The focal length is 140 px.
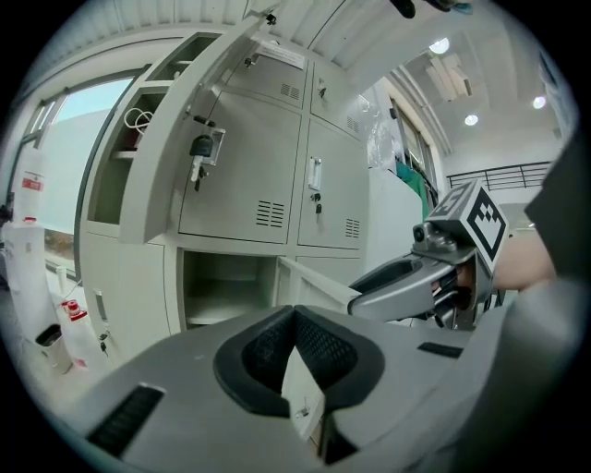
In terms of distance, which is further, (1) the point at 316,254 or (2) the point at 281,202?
(1) the point at 316,254

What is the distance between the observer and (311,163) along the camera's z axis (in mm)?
391

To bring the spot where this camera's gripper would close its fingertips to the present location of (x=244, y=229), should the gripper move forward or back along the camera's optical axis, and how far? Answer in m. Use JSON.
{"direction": "forward", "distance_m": 0.209}

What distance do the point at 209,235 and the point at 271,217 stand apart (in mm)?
152

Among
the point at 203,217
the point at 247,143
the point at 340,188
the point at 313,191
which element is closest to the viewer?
the point at 203,217

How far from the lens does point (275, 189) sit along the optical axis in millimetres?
348

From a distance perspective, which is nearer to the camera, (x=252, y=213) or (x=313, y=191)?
(x=252, y=213)

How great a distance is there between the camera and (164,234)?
242 mm

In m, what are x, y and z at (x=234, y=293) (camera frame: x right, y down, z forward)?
(-0.254, 0.252, 0.533)

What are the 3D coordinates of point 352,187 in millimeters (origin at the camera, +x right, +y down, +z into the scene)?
(206, -166, 462)

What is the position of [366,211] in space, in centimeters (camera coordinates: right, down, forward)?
(27.3, -8.6, 49.3)

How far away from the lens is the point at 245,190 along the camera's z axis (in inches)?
12.47

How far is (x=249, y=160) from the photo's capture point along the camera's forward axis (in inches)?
12.51

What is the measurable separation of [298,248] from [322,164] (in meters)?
0.272

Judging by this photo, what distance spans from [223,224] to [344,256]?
0.375 meters

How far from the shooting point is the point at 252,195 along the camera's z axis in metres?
0.325

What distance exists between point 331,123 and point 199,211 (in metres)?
0.521

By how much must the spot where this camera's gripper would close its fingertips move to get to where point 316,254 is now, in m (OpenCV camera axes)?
(0.055, 0.008, 0.291)

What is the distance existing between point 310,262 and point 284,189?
21.6 cm

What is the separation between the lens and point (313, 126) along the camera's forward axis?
0.394 metres

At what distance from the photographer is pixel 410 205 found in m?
0.582

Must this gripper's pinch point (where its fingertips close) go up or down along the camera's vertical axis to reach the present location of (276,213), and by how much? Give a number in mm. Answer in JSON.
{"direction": "up", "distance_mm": 104}

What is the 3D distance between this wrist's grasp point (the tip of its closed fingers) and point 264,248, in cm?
24.4

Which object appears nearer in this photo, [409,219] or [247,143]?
[247,143]

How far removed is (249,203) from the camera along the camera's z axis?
0.322 metres

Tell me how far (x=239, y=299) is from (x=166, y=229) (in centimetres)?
36.5

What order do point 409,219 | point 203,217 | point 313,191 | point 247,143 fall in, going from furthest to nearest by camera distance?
point 409,219 → point 313,191 → point 247,143 → point 203,217
